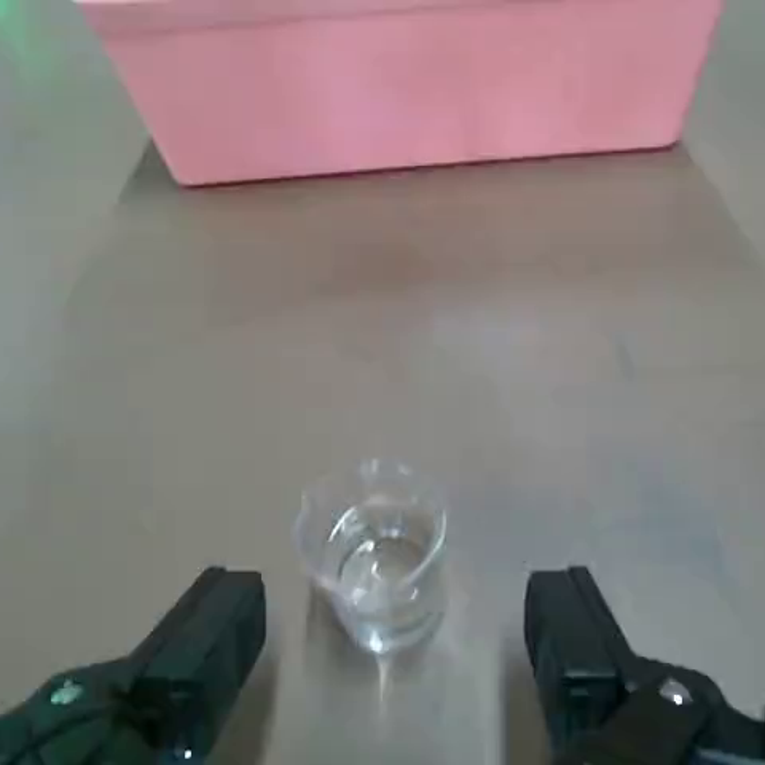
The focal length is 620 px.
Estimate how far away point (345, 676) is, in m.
0.18
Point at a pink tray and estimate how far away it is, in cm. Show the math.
Pixel: (247, 88)
Edges: (129, 92), (692, 92)
Apparent size = 692 - 129 = 563 px
Actual size ≈ 29.9 cm
Distance from the camera = focal length * actual size / apparent size = 620 * 29.9 / 563 = 32.9 cm
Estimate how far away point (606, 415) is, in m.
0.23
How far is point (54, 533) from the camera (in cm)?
21.6
